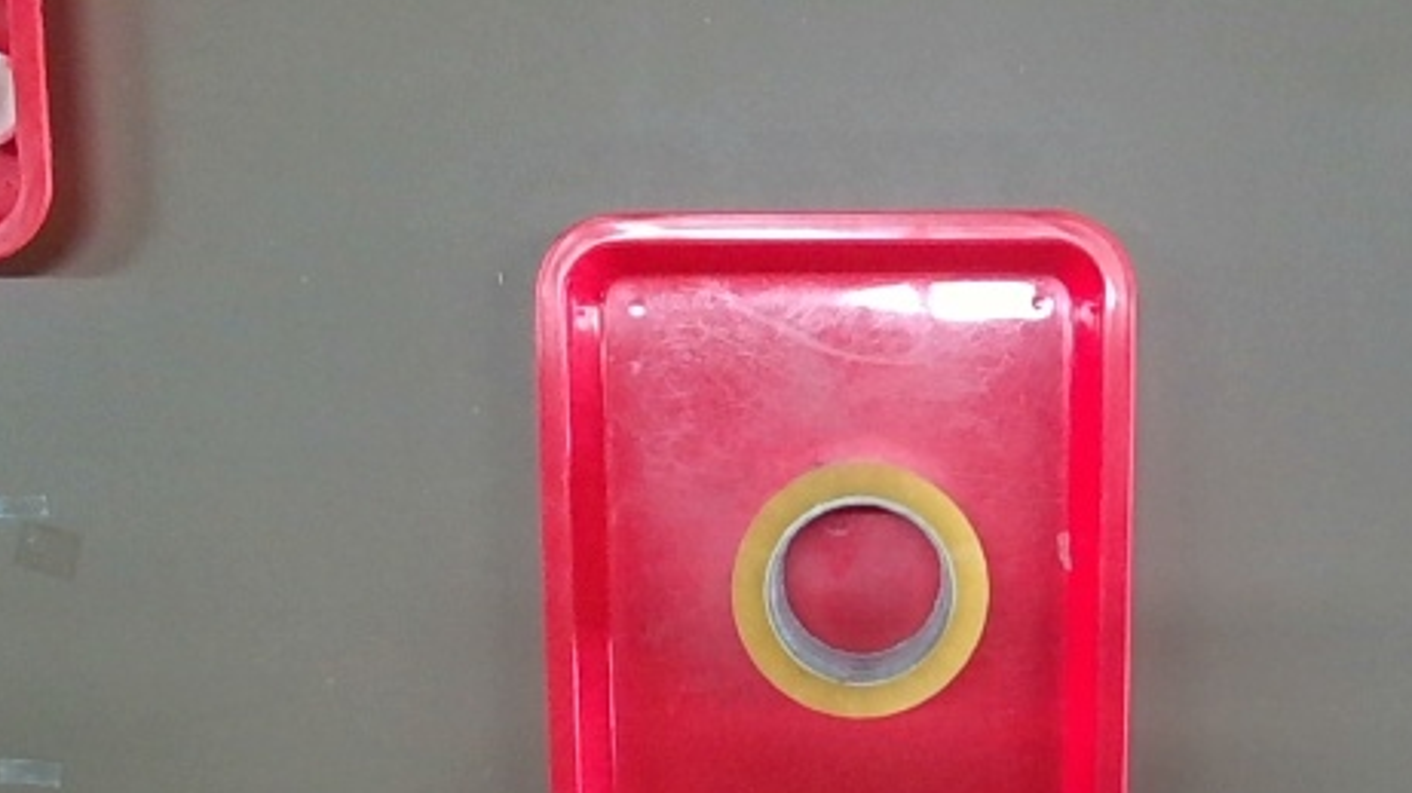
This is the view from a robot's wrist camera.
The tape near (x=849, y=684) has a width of 4in.
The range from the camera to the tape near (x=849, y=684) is 20in.
